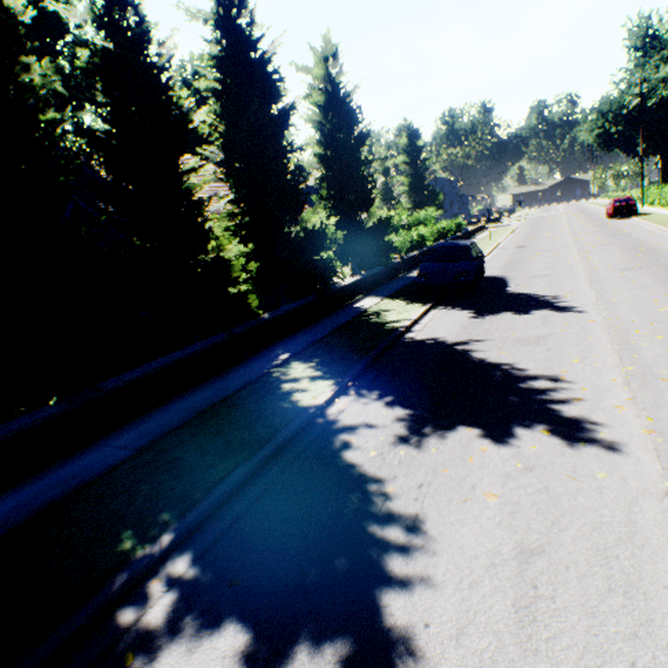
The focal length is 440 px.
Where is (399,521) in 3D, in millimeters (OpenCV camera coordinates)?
(635, 1813, 4364)

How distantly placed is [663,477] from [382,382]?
14.5ft

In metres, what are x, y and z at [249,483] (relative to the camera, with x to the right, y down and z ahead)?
(-1.04, 1.81, 5.50)

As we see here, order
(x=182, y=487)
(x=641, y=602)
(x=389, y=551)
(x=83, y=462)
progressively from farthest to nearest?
(x=83, y=462)
(x=182, y=487)
(x=389, y=551)
(x=641, y=602)

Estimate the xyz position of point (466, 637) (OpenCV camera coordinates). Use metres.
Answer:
(0.91, 2.07, 3.12)

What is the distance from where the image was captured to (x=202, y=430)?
6.96 m

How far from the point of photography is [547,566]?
3554mm

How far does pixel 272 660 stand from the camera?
3201 mm

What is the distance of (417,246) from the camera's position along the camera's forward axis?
1044 inches

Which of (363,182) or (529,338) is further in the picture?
(363,182)

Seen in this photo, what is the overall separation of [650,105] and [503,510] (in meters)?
68.2

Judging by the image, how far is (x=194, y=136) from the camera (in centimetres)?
5675

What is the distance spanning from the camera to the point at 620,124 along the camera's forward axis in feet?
180

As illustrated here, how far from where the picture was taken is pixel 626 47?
5815cm

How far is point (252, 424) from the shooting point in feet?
22.7

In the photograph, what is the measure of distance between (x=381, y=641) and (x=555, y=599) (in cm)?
130

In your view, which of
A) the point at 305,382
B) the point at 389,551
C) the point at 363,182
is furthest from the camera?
the point at 363,182

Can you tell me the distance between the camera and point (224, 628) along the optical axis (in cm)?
352

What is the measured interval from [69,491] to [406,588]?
14.9 ft

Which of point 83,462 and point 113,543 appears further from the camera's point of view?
point 83,462

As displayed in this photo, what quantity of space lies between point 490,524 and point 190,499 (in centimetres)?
324

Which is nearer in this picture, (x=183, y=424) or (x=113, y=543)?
(x=113, y=543)

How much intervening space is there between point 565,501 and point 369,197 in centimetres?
1700
